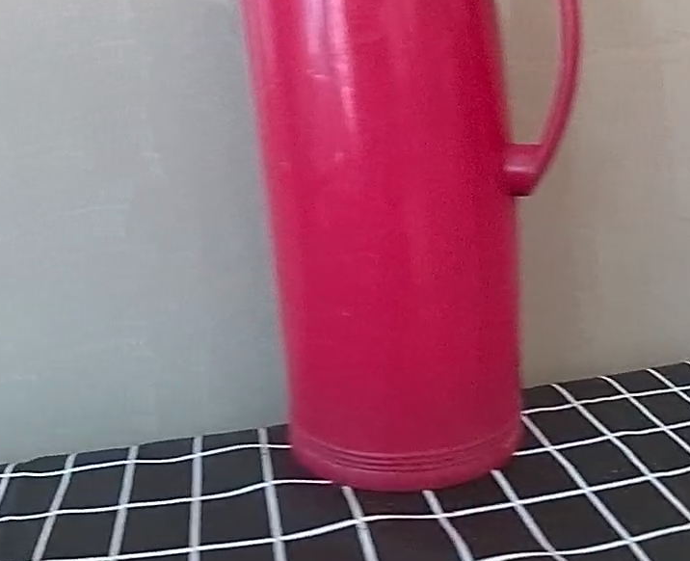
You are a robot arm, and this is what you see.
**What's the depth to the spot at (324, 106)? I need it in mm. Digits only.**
323

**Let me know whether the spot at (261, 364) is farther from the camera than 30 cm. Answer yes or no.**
Yes.

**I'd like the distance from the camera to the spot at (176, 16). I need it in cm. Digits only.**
40

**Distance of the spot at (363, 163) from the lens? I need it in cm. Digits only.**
32

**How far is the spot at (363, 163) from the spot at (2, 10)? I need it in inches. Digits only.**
10

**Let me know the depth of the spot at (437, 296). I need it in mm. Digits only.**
335

